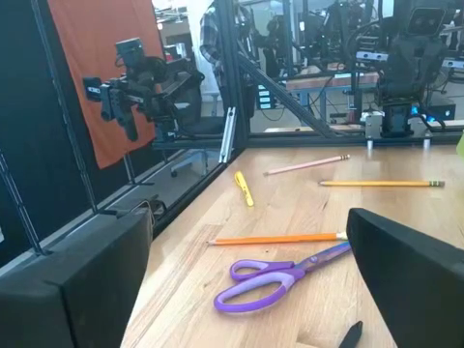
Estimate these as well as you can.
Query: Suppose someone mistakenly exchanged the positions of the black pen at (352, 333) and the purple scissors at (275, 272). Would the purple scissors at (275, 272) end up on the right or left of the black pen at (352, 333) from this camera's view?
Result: right
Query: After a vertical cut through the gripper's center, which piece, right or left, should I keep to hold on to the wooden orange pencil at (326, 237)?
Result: right
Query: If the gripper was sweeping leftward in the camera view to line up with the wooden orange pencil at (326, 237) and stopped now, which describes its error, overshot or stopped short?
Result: overshot
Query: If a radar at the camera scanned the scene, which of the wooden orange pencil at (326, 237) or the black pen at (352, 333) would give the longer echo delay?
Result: the wooden orange pencil
